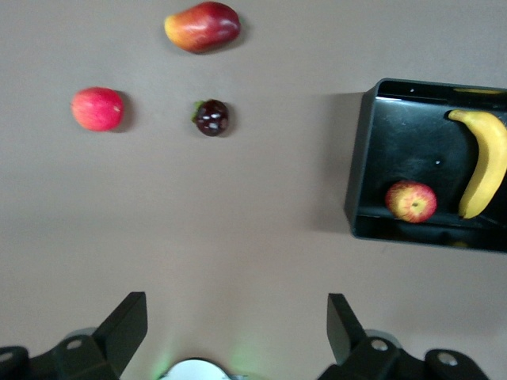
Suppose the apple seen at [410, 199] and the small dark fruit seen at [210, 118] trade spots. Would the apple then be the one farther right in the image?
1) no 2) yes
=> 1
With y measured downward from the top of the image, whose center has the higher y number, the small dark fruit seen at [210, 118] or the apple?
1) the small dark fruit 2) the apple
=> 2
If the image were flipped only top to bottom, which side of the apple would the small dark fruit seen at [210, 118] be on, right or left?
1) left 2) right
=> 1
